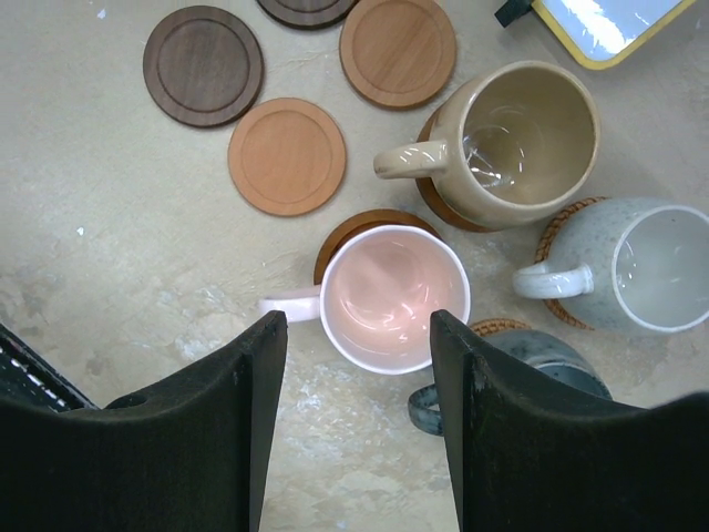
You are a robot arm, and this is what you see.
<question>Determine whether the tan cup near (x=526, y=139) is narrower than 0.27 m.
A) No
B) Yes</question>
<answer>B</answer>
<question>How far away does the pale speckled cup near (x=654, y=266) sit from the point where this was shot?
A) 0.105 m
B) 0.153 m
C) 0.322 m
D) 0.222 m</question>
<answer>C</answer>
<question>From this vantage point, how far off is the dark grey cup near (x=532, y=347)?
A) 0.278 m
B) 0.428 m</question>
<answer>A</answer>
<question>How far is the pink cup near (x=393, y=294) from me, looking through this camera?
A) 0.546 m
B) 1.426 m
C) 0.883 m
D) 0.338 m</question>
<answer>D</answer>
